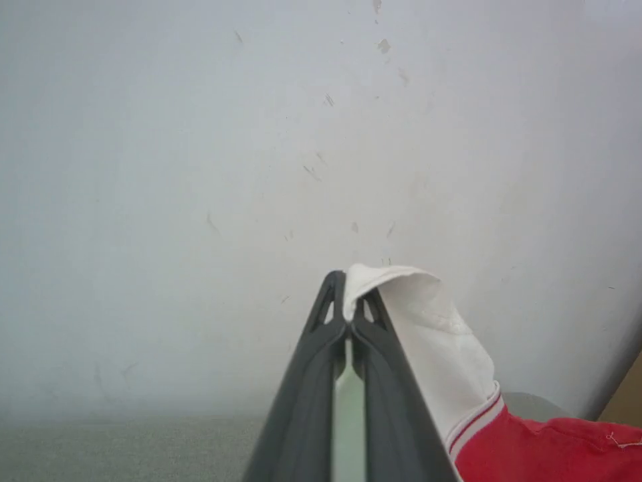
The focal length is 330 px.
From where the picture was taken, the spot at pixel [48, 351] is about 17.9 inches away.
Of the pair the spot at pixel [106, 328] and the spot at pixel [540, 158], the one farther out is the spot at pixel [540, 158].
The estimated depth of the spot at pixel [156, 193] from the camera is 16.3 inches.
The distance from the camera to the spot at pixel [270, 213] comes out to 17.9 inches.
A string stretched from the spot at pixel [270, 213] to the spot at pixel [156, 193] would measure 5.4 inches.
